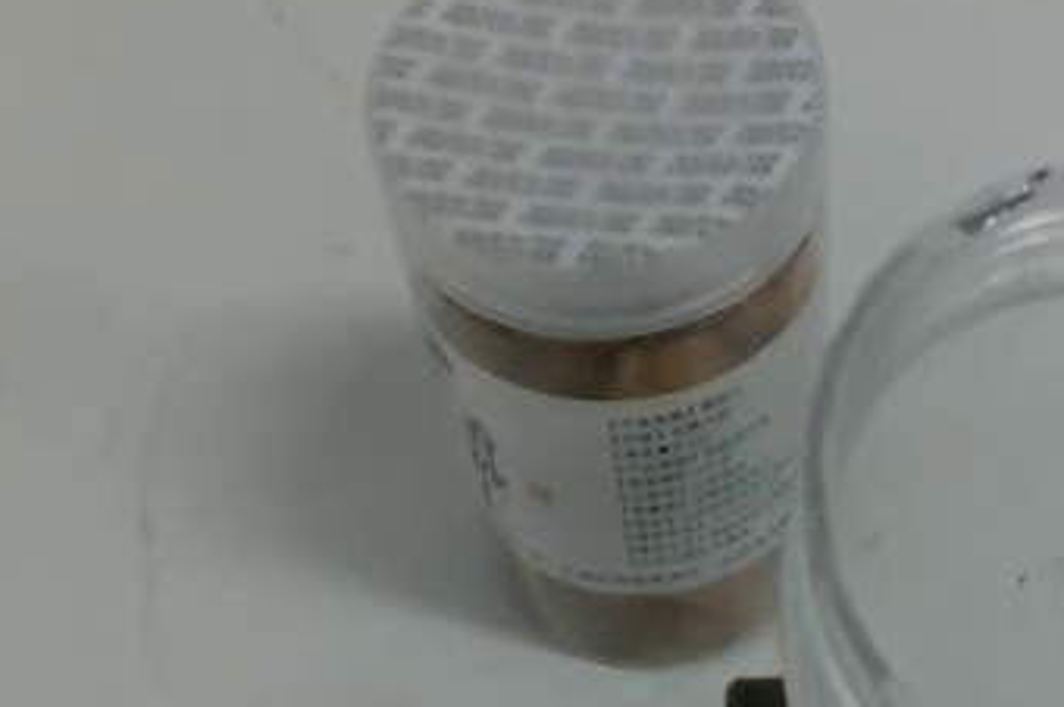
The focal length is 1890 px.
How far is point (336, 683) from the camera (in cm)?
34.5
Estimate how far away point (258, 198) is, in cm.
40.0
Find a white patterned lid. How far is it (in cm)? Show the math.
Pixel: (596, 111)
Opposite edges: (370, 129), (821, 129)
Span in the image = 821 - 370 = 451 px
Actual span ≈ 6.1 cm
Distance from the camera = focal length * actual span / span in the image = 1890 * 6.1 / 451 = 25.6 cm
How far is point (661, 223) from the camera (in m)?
0.249
